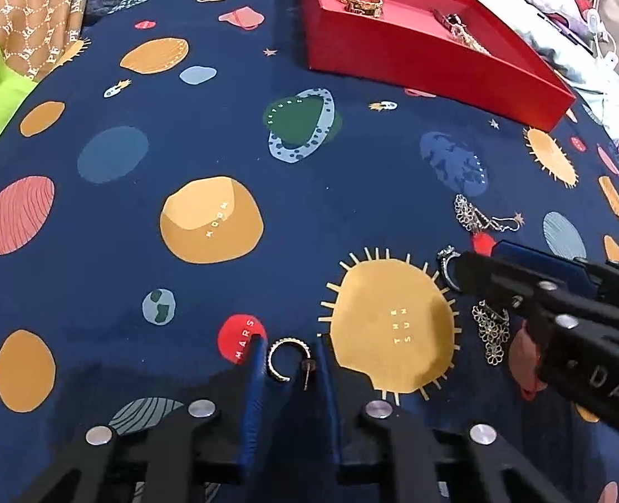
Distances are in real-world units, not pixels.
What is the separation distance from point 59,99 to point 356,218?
211mm

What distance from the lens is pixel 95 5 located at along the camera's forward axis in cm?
33.5

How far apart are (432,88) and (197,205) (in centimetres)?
19.7

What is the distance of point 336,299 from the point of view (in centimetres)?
14.3

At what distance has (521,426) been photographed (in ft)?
0.422

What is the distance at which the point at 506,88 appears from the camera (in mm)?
223

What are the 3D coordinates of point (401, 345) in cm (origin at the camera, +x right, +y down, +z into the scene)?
(3.9, 4.0, 13.8)

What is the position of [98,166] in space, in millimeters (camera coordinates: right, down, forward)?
(-109, -45, 150)

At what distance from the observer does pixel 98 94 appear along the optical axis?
0.583ft

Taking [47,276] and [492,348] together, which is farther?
[492,348]

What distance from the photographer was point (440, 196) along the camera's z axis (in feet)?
0.606

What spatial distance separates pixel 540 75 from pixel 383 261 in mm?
294

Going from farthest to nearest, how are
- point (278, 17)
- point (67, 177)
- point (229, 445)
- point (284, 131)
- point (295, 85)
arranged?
point (278, 17) > point (295, 85) > point (284, 131) > point (67, 177) > point (229, 445)

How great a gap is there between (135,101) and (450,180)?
199mm

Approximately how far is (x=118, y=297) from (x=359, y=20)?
0.209 meters

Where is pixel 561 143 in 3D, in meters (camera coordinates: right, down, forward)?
(0.255, -0.108, 0.264)

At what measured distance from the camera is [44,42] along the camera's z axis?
0.711 ft

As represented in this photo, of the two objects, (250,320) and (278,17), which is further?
(278,17)

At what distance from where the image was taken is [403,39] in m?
0.194

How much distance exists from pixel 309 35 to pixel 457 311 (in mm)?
212

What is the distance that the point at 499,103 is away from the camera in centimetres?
23.7

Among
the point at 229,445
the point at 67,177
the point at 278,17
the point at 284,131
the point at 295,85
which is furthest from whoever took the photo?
the point at 278,17
